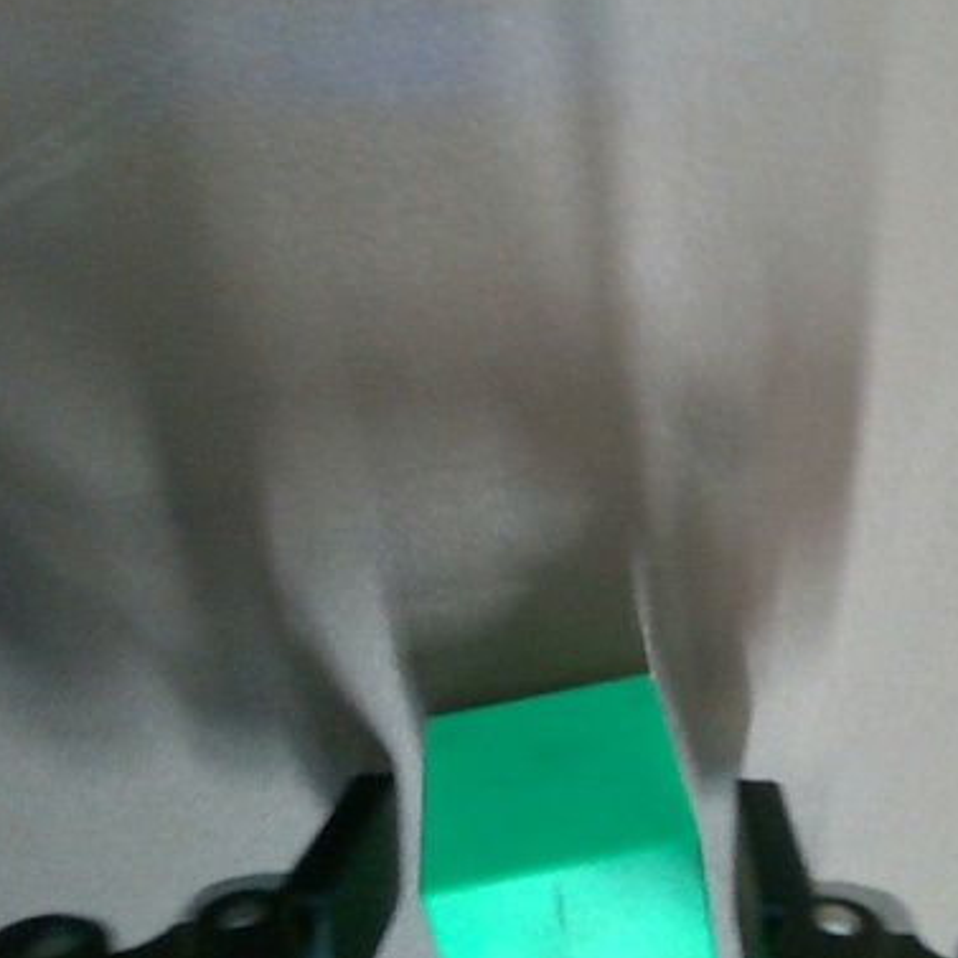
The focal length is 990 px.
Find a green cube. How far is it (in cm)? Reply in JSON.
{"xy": [565, 905], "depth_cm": 12.4}
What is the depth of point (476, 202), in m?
0.122
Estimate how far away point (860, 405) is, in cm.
14.1
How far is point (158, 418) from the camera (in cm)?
12.9
